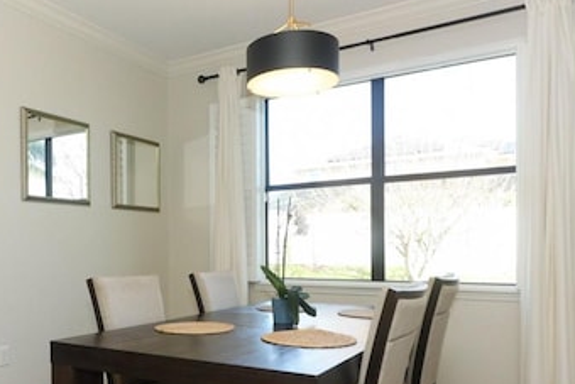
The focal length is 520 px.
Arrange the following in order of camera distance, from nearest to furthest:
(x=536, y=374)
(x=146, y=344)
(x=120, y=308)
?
(x=146, y=344) → (x=120, y=308) → (x=536, y=374)

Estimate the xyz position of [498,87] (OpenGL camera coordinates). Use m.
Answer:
(1.32, 0.66, -3.79)

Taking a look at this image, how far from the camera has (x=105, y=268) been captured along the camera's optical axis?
380cm

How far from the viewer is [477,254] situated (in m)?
3.70

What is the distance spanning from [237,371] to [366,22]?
3148mm

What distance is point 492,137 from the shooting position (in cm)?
376

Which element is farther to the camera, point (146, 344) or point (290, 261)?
point (290, 261)

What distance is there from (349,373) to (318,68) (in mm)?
1265

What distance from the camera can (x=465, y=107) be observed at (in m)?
3.86

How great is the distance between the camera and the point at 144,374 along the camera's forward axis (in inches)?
63.3

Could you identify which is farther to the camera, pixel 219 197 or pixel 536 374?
pixel 219 197

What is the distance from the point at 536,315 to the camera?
129 inches

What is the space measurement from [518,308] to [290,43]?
7.53 ft

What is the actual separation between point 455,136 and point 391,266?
3.23 feet

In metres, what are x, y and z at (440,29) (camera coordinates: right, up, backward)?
(0.97, 1.06, -3.85)

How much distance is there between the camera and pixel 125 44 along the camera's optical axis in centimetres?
413

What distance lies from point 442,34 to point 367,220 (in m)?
1.33

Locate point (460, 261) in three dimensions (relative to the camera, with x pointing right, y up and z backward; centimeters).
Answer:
(114, -49, -374)

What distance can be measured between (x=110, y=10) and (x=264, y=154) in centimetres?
162

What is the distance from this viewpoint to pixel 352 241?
4.03m

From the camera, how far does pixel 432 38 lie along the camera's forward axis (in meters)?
3.88

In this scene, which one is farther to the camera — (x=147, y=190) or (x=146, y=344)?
(x=147, y=190)

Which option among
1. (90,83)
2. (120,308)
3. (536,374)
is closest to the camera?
(120,308)
